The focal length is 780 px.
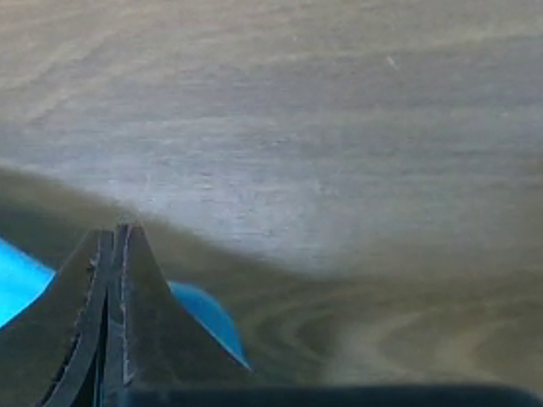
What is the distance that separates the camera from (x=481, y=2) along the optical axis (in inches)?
8.17

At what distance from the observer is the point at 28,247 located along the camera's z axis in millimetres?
251

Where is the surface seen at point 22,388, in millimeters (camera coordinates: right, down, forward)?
(-24, 18, 74)

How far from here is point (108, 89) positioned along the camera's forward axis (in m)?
0.243

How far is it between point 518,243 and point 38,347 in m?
0.145

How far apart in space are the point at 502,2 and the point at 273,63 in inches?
2.44

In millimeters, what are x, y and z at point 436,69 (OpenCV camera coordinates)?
(42, -35, 210)

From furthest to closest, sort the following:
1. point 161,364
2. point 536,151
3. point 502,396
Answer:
point 536,151, point 161,364, point 502,396

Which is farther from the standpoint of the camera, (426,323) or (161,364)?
(426,323)

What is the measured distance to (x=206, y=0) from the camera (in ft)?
0.763

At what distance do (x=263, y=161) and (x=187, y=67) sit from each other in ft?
0.126

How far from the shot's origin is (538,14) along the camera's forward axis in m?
0.203

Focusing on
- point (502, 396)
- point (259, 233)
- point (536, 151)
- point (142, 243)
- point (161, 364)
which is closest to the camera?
point (502, 396)

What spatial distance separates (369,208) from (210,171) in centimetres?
4.8

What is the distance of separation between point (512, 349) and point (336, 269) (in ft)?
0.153

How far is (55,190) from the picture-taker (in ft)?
0.812

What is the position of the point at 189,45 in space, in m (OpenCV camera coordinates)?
(-0.025, -0.048, 0.234)

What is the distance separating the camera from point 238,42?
22.9 centimetres

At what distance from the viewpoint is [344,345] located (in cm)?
21.6

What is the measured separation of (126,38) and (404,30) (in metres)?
0.086

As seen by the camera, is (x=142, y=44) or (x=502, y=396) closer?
(x=502, y=396)

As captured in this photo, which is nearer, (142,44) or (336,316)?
(336,316)

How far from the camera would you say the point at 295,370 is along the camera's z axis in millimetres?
220
